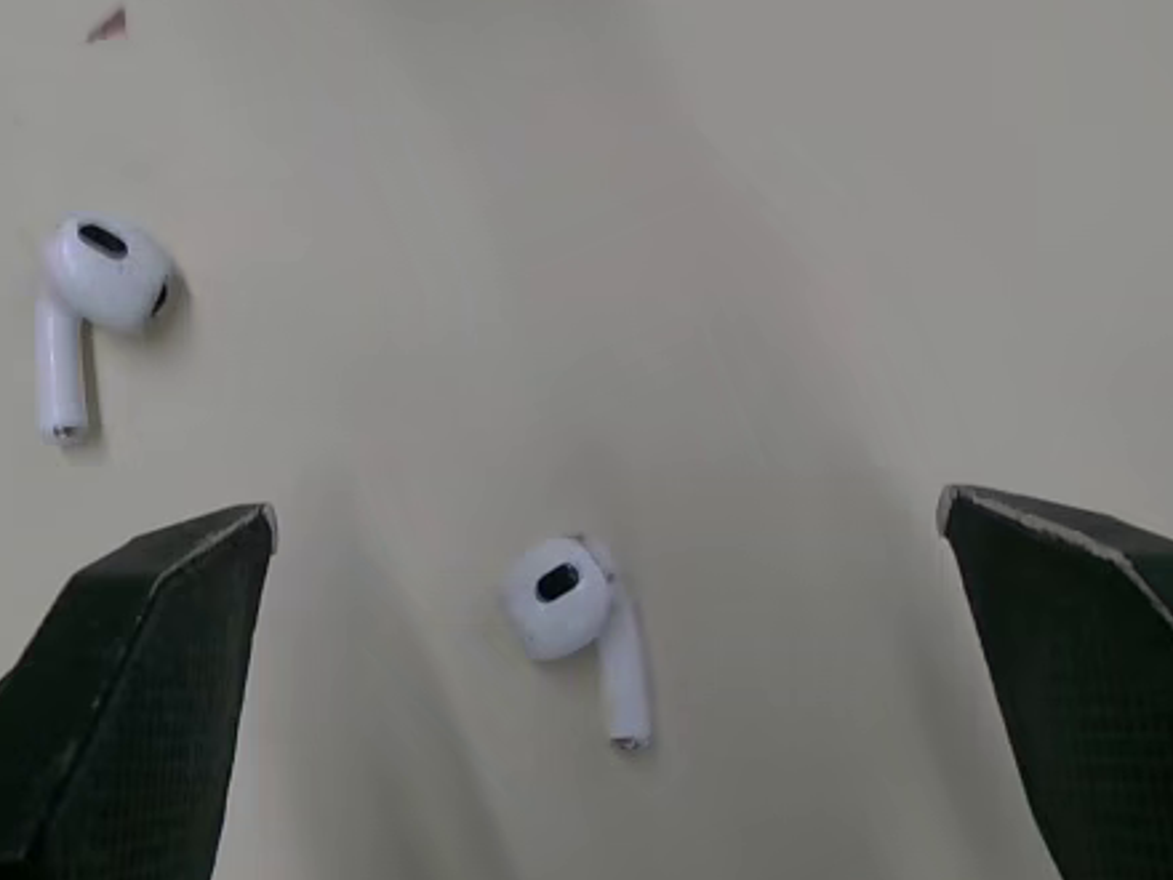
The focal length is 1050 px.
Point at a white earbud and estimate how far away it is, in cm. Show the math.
Pixel: (563, 596)
Opposite edges: (540, 544), (633, 751)
Apparent span = sqrt((633 - 540)^2 + (751 - 544)^2) = 227 px
Physical span ≈ 3.2 cm
Depth = focal length * physical span / apparent span = 1050 * 3.2 / 227 = 14.8 cm
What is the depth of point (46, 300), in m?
0.145
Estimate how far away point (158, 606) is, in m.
0.073
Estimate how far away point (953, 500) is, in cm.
10.2
